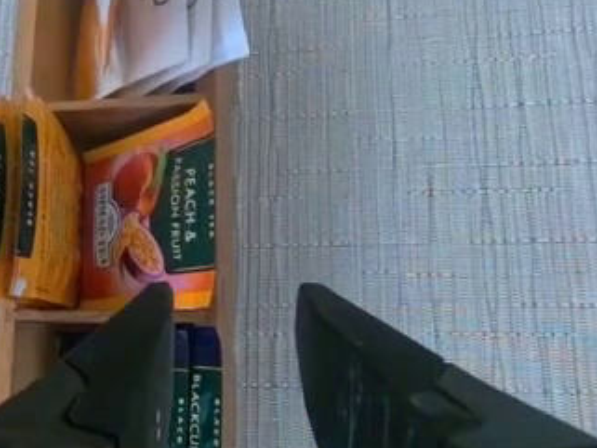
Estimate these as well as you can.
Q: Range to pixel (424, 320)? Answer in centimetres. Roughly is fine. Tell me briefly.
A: Close to 24 centimeters.
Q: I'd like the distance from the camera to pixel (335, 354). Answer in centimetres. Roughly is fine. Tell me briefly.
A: Roughly 9 centimeters.
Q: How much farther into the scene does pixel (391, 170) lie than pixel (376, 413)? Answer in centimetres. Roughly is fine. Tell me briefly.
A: 18 centimeters, approximately.
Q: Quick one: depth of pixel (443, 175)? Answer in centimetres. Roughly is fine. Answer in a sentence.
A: It's roughly 25 centimeters from the lens.
